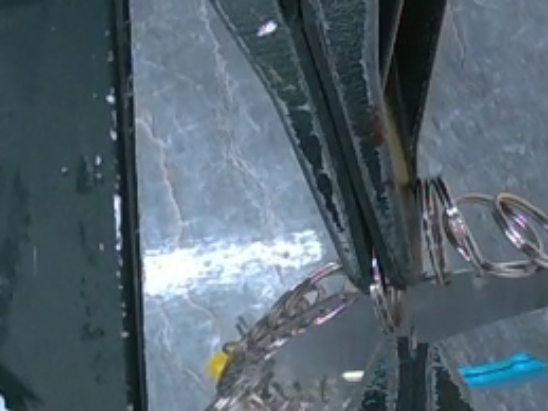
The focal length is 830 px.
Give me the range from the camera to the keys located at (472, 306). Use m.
approx. 0.171 m
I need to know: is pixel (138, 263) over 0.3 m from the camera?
yes
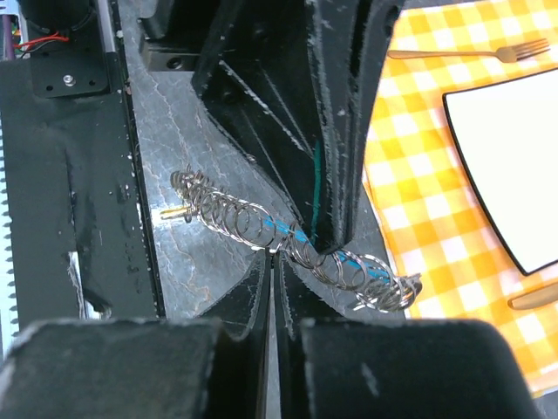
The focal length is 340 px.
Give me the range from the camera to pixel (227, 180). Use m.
approx. 0.351 m
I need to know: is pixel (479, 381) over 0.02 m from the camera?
yes
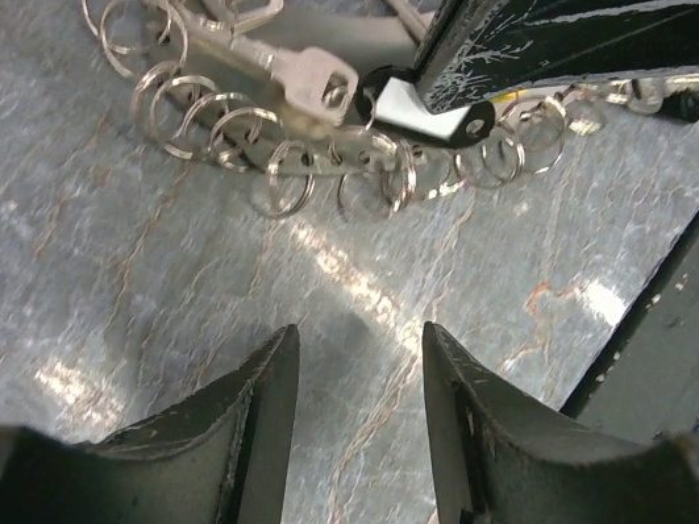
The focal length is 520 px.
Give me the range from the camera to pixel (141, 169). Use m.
approx. 0.149 m
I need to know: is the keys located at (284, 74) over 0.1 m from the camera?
yes
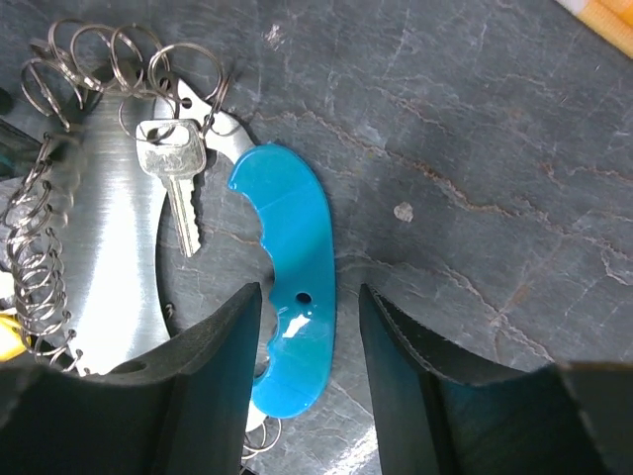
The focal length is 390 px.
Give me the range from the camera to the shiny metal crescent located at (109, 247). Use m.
approx. 0.161 m
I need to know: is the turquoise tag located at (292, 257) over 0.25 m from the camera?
no
